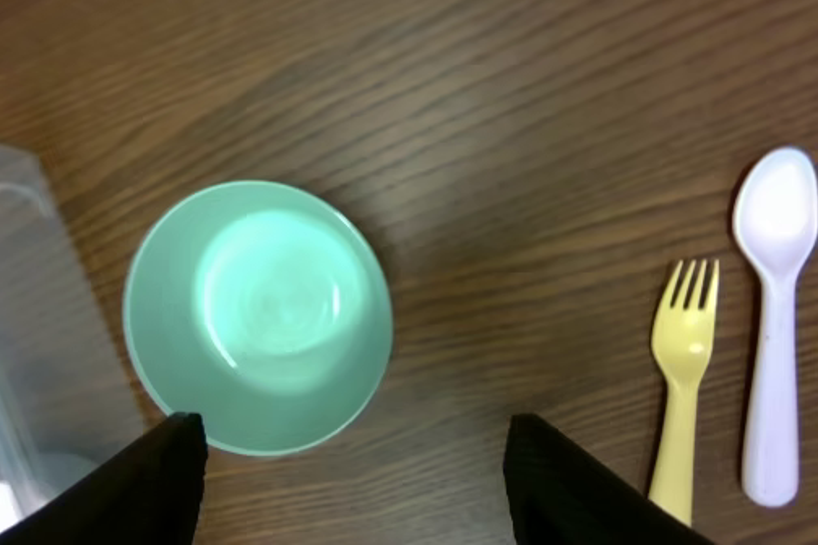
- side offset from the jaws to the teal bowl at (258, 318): Left 46 millimetres
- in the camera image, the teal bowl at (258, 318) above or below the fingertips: Above
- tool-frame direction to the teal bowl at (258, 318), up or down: Down
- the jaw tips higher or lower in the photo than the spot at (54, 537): Higher
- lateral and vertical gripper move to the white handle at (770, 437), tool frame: Right 189 millimetres / down 102 millimetres
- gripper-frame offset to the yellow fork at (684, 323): Right 153 millimetres / down 58 millimetres / forward 132 millimetres
